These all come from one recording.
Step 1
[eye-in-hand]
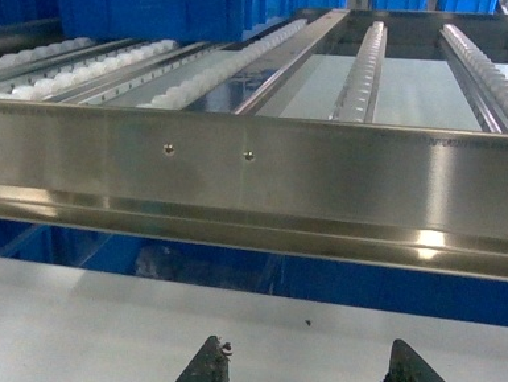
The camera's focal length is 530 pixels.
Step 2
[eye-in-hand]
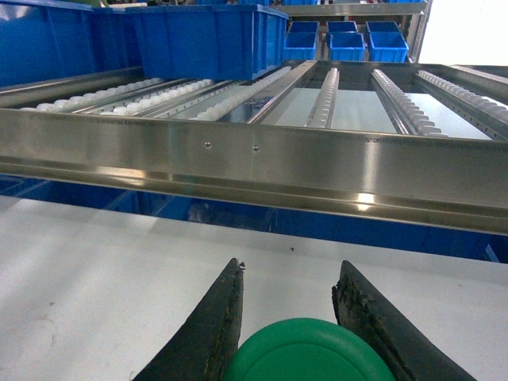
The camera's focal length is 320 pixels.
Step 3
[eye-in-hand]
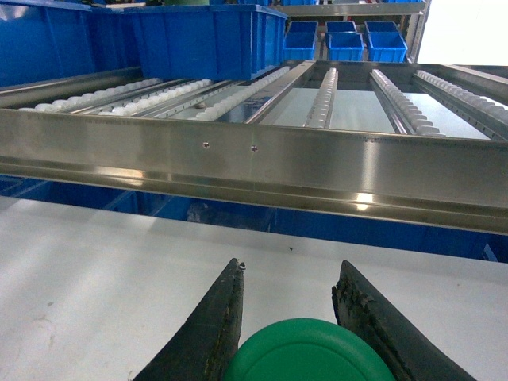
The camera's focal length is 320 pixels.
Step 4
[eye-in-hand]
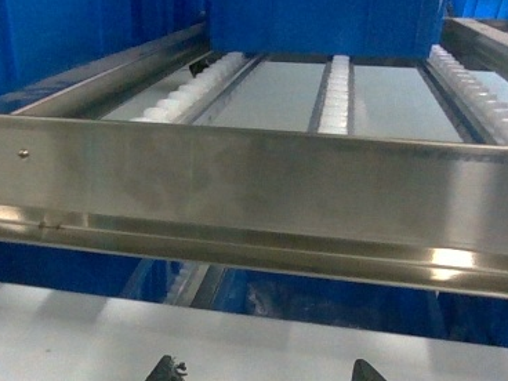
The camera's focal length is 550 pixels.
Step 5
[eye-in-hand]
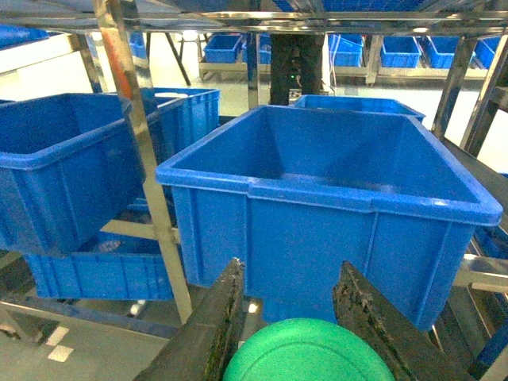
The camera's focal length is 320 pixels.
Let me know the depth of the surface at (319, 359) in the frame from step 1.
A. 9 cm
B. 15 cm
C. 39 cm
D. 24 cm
C
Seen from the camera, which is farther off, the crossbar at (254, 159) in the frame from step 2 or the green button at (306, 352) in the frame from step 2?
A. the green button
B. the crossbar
B
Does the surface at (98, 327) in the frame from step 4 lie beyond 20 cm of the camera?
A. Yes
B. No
A
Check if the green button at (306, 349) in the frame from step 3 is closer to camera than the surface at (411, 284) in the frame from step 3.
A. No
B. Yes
B
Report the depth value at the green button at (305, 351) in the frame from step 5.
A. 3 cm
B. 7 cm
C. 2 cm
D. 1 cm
B
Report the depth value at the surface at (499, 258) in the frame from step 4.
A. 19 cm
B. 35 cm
B
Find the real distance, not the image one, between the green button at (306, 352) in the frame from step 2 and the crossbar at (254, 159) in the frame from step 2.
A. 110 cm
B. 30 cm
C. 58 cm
B
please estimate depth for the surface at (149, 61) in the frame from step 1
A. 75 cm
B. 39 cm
A
